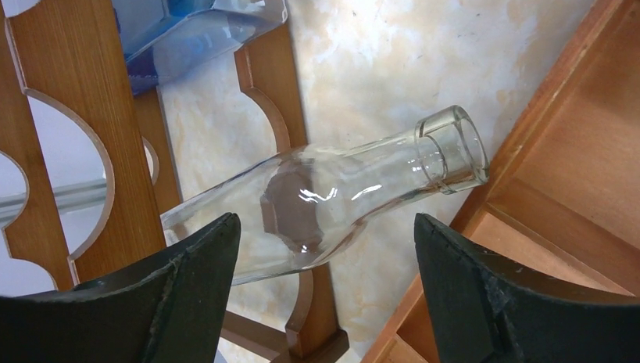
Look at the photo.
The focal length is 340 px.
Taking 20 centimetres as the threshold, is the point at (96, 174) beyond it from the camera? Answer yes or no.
Yes.

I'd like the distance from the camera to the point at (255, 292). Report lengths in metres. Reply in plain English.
The estimated depth of the point at (255, 292) from the camera is 0.334 metres.

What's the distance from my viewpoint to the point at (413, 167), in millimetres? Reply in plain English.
The distance from the camera to the point at (413, 167) is 134 millimetres.

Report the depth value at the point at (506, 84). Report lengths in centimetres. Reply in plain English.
Relative to the camera, the point at (506, 84) sits at a depth of 15.7 centimetres.

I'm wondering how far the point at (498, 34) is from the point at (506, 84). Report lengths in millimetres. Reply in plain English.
A string stretched from the point at (506, 84) to the point at (498, 34) would measure 23 millimetres.

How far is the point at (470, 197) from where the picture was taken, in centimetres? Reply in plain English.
The point at (470, 197) appears at a camera distance of 13.3 centimetres.

